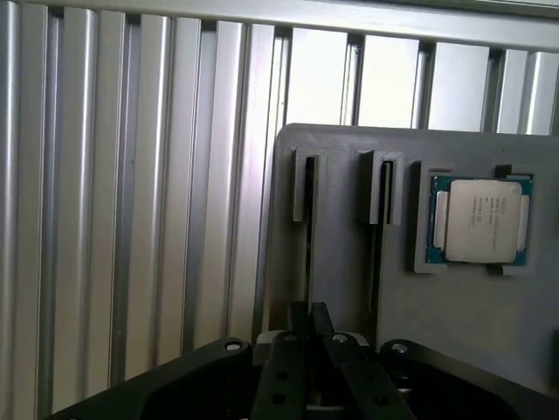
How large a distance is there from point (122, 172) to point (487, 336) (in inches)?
8.72

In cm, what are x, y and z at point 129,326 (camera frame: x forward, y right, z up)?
(19.0, -8.3, -6.3)

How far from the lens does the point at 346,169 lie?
18.2cm

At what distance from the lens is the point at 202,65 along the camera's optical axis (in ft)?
0.612

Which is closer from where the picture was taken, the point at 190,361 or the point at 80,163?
the point at 190,361

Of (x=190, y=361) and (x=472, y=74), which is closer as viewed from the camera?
(x=190, y=361)

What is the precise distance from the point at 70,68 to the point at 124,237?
9.4 centimetres

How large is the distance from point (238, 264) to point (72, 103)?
12.4 cm

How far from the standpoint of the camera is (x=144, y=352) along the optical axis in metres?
0.191

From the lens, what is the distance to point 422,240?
174 mm

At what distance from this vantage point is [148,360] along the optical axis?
19.2cm

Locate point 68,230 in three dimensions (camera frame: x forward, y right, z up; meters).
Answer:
(0.186, -0.115, -0.009)

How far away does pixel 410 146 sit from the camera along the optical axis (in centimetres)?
18.2

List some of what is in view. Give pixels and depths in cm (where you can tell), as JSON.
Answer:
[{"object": "CPU", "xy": [478, 219], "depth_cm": 17.2}, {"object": "ram", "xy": [309, 249]}, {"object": "like groove", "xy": [376, 244], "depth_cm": 17.2}]

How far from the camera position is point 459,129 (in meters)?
0.190

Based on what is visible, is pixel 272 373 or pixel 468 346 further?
pixel 468 346

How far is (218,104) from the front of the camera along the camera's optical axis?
186 mm

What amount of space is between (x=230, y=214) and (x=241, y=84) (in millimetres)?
71
